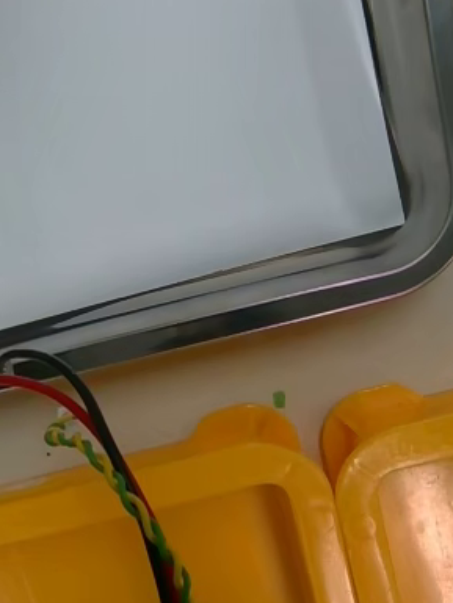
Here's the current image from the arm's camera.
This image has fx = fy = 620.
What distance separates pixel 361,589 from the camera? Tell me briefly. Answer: About 22.2 cm from the camera.
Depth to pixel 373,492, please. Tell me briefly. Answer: Looks like 21.6 cm.
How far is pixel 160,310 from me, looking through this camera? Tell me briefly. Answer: Somewhere near 25.3 cm.
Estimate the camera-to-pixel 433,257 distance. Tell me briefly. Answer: Pixel 433,257 sits about 23.9 cm away.
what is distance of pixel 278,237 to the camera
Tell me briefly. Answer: 26.4 cm from the camera.
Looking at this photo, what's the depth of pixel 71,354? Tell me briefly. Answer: Somewhere near 24.3 cm.
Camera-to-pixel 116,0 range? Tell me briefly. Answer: About 25.0 cm.
